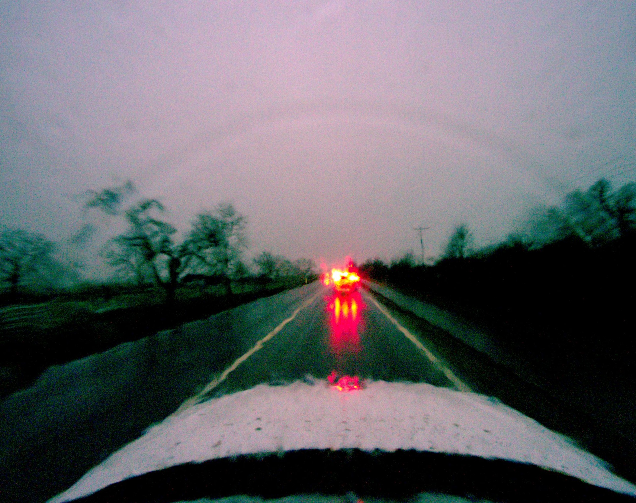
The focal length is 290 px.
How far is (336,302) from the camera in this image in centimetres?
2171

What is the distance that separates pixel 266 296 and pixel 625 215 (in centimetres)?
6146

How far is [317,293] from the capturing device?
19.9 m

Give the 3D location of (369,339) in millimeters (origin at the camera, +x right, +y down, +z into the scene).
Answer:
(1193, 1993, 6550)

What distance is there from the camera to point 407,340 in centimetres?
651

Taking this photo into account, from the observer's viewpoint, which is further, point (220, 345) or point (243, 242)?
point (243, 242)

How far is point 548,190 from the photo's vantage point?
30.0 ft

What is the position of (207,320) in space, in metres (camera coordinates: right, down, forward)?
(-4.12, 2.57, 11.18)

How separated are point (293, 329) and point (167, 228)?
19.4 meters

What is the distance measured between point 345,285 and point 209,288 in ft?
31.5

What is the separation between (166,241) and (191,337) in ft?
62.5

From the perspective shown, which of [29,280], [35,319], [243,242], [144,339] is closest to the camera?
[144,339]

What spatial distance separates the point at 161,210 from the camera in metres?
25.3

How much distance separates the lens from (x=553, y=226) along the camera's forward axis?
8.76 metres

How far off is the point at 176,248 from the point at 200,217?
11.1 m

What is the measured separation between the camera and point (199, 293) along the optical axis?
19.8m

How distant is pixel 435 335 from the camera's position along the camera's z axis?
718 centimetres

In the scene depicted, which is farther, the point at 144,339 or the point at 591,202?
the point at 591,202

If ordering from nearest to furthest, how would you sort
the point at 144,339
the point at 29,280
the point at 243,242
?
1. the point at 144,339
2. the point at 243,242
3. the point at 29,280

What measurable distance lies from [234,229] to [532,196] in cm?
3443

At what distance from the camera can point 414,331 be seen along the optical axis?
7.31 m

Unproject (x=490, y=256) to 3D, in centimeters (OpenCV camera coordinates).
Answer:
(765, 22, 1241)
